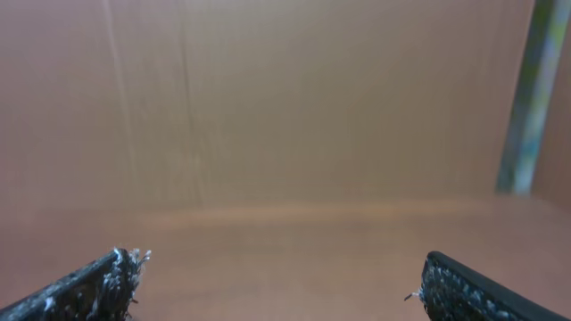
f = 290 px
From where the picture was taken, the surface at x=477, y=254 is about 45.1 centimeters away.
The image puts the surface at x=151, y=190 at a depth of 64.6 centimeters.
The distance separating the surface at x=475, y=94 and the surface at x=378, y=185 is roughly 26.9 centimeters.
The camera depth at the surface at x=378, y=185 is 64.7 centimeters.
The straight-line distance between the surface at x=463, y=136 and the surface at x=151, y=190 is 69.4 centimeters.
